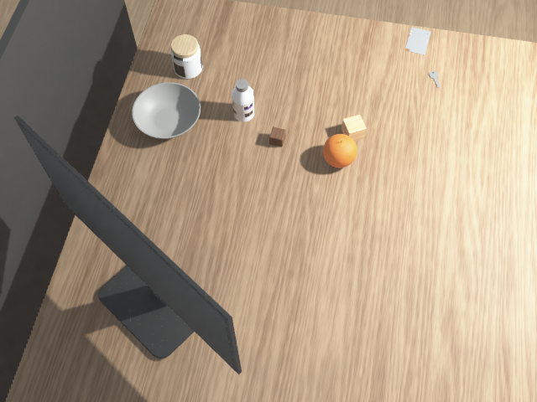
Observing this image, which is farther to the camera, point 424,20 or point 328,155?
point 424,20

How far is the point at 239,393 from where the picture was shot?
4.528 feet

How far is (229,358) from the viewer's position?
48.69 inches

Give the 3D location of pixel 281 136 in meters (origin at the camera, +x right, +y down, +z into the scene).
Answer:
(0.032, -0.156, 1.639)

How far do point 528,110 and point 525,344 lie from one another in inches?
24.34

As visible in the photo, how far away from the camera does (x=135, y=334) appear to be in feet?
4.694

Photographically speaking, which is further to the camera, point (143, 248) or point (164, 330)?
point (164, 330)

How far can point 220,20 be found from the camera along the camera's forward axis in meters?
1.863

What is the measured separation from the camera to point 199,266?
151.4 centimetres

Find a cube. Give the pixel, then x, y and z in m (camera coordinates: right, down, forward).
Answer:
[277,136], at (0.021, -0.156, 1.639)

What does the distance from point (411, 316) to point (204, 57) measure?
870 millimetres

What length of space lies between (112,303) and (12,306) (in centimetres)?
30.9

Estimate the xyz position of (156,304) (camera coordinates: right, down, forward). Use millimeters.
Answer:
(-243, 225, 1462)

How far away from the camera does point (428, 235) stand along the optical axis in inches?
60.83

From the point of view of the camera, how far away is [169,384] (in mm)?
1390

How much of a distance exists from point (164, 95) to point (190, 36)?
0.534ft

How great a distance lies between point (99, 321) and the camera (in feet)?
4.777

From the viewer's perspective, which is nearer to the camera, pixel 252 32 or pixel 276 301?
pixel 276 301

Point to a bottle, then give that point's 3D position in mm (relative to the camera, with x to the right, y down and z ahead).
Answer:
(242, 100), at (-62, -242, 1627)
